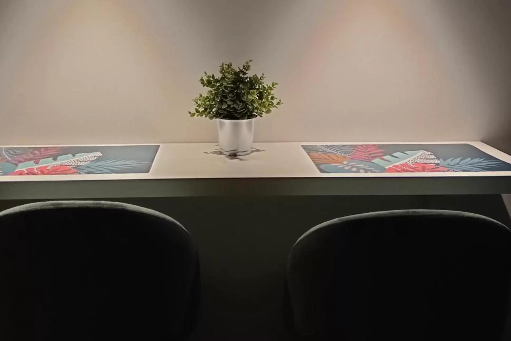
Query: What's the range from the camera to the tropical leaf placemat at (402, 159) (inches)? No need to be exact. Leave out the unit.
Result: 69
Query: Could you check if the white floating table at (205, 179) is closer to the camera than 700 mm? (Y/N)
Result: N.
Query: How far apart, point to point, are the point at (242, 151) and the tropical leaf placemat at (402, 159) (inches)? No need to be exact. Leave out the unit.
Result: 15
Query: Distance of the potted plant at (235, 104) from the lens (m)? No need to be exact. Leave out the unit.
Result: 1.78
